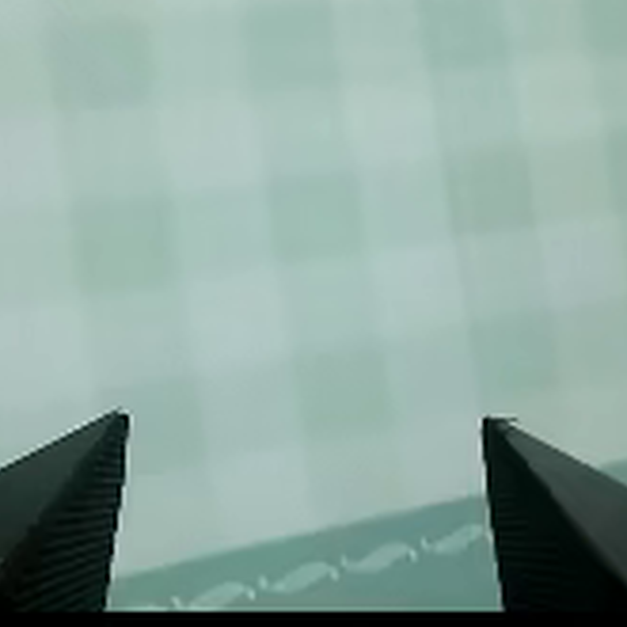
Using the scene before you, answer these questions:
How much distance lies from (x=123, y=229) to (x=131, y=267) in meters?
0.015

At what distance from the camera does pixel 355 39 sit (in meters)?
0.387

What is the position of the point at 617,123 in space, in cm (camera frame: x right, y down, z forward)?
(13.6, -8.5, 40.8)

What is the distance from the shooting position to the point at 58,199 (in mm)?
356

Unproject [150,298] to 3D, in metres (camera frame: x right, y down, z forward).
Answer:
(-0.064, -0.006, 0.360)

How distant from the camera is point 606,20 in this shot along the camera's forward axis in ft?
1.355

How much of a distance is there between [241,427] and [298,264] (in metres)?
0.070

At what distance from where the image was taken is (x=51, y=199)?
35.5 cm

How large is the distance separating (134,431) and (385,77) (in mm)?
180

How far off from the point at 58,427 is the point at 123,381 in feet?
0.097

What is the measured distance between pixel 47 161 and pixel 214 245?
72 millimetres

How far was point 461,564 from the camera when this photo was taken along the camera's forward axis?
38.2cm

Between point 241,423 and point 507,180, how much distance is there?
0.155 meters

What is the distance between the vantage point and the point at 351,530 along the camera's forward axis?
372 mm

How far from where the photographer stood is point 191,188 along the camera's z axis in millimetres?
366

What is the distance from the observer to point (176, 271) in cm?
36.3

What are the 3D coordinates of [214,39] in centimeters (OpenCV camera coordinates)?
(-4.1, -11.3, 37.5)

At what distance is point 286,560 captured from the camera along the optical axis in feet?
1.203
